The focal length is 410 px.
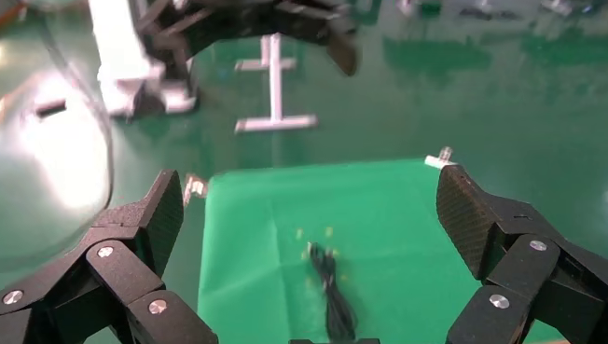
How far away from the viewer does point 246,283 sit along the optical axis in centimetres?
68.4

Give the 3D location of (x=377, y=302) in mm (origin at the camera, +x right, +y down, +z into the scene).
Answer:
(118, 213, 677)

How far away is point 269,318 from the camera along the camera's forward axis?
636 mm

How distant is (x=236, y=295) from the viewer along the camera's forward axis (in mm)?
665

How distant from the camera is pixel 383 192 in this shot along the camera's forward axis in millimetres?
894

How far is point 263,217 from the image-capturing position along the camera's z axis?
2.657 ft

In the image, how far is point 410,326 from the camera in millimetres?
642

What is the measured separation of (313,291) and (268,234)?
0.149 meters

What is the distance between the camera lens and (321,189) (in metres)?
0.887

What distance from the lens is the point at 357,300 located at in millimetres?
677

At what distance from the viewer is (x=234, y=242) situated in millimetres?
756

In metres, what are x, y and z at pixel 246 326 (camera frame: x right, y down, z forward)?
(-0.088, 0.235, 0.622)

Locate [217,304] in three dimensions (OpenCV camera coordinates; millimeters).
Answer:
(-138, 211, 647)
